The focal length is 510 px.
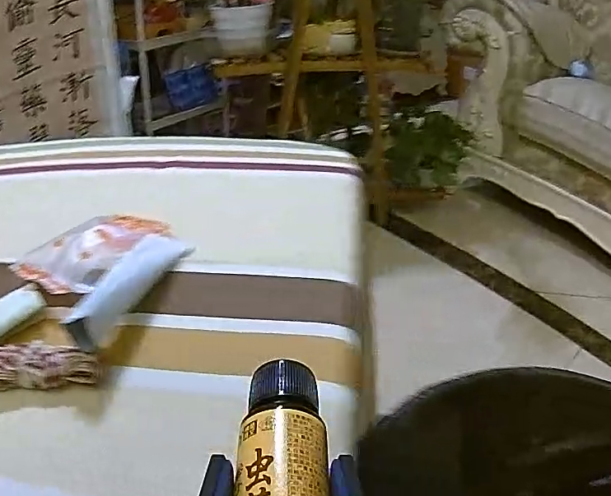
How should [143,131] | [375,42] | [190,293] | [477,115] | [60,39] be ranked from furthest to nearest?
[477,115]
[143,131]
[375,42]
[60,39]
[190,293]

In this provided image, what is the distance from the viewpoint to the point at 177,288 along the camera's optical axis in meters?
0.227

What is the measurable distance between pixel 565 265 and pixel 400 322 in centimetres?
61.5

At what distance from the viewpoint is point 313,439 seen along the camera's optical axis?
11.4 cm

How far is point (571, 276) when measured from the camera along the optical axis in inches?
52.19

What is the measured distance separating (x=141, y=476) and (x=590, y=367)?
1.168 meters

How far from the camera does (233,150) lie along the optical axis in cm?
36.5

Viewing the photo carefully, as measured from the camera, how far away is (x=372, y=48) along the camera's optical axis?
1191mm

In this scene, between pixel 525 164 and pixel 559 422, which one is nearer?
pixel 559 422

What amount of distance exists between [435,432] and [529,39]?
4.693 ft

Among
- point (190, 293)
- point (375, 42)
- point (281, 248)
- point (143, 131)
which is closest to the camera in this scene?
point (190, 293)

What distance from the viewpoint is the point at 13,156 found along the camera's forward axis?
0.374 meters

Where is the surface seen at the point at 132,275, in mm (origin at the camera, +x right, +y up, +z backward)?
(-72, -10, -206)

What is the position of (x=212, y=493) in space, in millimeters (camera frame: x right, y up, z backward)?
(-19, -50, -95)

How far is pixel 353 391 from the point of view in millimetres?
184

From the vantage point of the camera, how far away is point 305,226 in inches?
10.83

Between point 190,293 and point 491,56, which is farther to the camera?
point 491,56

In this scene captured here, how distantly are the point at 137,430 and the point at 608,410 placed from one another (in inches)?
11.22

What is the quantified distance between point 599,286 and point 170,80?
1.357 meters

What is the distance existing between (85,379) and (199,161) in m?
0.205

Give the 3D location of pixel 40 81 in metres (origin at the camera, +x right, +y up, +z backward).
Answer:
(-0.542, 0.377, -0.929)

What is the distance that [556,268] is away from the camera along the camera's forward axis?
134.8cm

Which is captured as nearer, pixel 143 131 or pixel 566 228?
pixel 143 131
